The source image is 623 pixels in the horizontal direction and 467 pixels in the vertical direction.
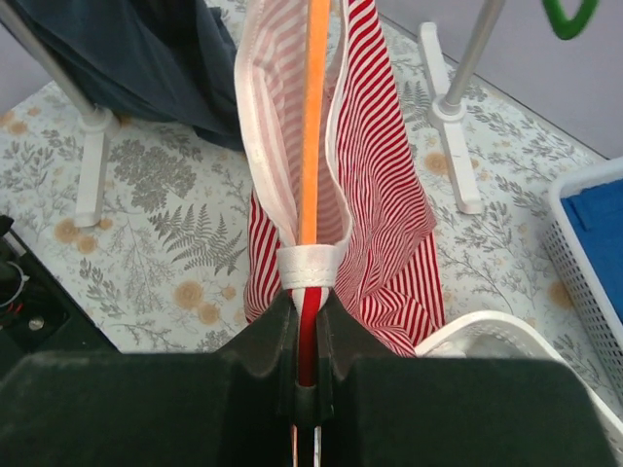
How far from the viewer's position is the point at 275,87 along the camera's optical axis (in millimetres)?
128

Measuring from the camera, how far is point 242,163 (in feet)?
1.994

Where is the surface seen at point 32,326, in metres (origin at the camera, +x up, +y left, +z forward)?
(-0.121, 0.382, 0.516)

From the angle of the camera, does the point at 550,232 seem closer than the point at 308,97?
No

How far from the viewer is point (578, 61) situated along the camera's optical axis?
1.833 feet

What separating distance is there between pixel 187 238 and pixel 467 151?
46.1cm

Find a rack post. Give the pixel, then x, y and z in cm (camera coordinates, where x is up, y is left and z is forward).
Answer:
(448, 107), at (20.6, -21.6, 60.2)

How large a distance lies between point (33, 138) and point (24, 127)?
2.9cm

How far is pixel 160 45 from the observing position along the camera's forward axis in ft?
1.353

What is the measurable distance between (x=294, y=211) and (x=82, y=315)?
52.8cm

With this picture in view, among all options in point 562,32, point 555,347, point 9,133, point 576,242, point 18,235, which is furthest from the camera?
point 9,133

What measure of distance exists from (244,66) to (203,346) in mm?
455

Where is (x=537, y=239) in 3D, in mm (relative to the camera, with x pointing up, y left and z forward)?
(-3, -336, 564)

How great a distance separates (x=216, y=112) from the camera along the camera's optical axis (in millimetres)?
539

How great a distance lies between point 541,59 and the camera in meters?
0.591

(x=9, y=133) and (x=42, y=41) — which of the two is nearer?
(x=42, y=41)

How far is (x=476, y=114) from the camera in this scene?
0.641m

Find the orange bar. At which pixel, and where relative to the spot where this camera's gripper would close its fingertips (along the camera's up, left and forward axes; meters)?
[313,117], offset (0.055, -0.002, -0.037)

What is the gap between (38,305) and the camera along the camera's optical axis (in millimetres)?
526
